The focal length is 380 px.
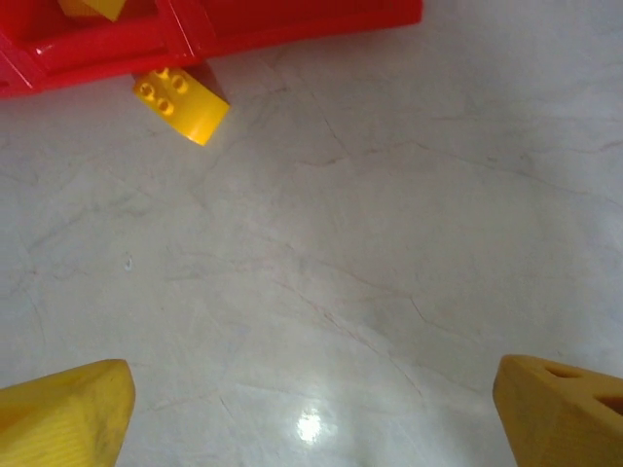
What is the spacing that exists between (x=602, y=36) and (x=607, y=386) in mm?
190

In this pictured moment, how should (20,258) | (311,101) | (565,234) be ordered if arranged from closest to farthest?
(565,234) < (311,101) < (20,258)

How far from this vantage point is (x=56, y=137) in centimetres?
28.3

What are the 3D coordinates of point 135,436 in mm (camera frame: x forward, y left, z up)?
(270, 122, -144)

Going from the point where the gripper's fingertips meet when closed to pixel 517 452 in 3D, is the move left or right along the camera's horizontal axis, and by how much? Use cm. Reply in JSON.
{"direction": "right", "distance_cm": 4.7}

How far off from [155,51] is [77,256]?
0.16 m

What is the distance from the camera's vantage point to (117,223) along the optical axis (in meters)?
0.27

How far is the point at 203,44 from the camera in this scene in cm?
20.6

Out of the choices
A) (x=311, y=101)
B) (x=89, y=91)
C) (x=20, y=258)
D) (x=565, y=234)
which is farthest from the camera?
(x=20, y=258)

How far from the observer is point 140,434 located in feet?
0.88

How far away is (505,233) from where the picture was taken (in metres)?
0.20

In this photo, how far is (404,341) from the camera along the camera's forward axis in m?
0.22

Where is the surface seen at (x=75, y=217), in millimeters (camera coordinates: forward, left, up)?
(281, 171, 13)

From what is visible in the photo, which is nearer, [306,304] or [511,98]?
[511,98]

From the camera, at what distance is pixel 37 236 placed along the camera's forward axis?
0.956 feet

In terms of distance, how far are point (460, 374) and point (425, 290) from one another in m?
0.05

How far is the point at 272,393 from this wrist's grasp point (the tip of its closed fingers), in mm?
162

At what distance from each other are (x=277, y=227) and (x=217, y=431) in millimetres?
142

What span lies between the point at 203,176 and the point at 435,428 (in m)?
0.20

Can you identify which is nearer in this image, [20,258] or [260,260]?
[260,260]

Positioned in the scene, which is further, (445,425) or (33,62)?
(33,62)

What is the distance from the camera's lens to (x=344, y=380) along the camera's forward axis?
226 millimetres

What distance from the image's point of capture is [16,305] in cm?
30.0

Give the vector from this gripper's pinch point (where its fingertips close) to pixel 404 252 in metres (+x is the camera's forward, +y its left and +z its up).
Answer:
(0.122, -0.053, 0.025)

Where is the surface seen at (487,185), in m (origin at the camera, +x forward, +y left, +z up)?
(0.202, -0.095, 0.026)

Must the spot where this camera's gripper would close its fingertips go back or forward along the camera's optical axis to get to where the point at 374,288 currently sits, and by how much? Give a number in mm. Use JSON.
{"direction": "forward", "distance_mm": 127}

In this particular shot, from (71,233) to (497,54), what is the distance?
0.991 feet
